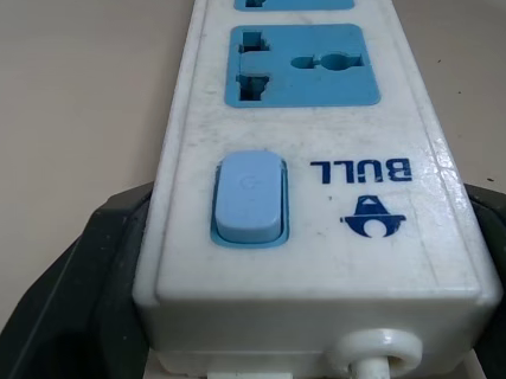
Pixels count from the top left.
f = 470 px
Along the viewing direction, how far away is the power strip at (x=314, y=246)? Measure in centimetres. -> That's 7.4 cm.
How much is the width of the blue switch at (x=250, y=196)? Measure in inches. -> About 0.4 in across.
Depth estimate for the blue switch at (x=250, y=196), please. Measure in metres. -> Its depth is about 0.077 m.
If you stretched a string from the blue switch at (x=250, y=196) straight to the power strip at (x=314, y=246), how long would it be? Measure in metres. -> Roughly 0.013 m.
